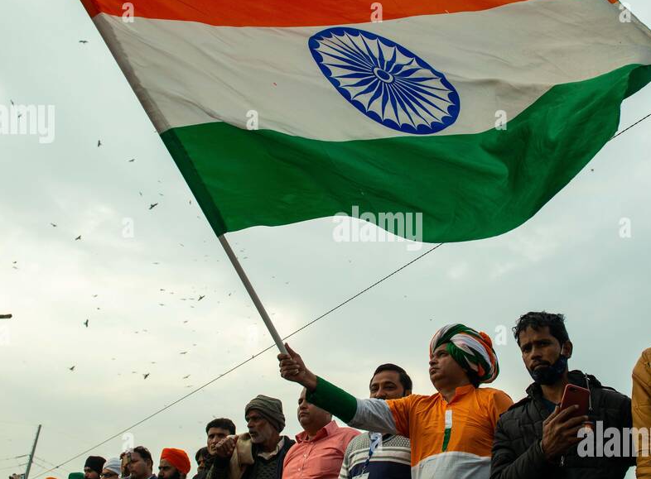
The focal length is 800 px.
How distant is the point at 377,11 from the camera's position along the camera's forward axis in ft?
15.5

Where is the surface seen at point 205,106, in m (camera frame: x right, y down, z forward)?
(-0.59, -0.66, 4.05)

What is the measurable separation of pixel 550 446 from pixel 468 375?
117 cm

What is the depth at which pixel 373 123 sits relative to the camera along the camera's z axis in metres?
4.36

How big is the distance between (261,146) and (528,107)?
169 cm

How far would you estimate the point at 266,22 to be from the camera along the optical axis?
448cm

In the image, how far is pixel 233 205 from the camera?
4.02 meters

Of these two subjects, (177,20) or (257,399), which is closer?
(177,20)

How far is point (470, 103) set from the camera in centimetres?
466

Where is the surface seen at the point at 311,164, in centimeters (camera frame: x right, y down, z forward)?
(-7, -39, 421)

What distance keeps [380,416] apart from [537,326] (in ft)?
3.35

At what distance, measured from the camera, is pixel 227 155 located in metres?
4.06

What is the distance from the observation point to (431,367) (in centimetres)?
466

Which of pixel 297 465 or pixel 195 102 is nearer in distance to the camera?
pixel 195 102

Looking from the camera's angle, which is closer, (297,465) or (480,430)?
(480,430)

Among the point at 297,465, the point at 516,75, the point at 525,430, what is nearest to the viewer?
the point at 525,430

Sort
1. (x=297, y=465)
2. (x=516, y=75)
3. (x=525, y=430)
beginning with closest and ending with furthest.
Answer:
(x=525, y=430) → (x=516, y=75) → (x=297, y=465)

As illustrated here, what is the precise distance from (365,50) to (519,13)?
1.17 meters

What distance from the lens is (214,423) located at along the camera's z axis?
693cm

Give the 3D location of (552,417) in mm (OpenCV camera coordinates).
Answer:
(1017, 797, 3500)

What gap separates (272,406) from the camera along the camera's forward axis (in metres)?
6.43

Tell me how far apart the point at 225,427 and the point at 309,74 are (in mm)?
3617

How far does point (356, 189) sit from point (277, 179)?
1.37ft
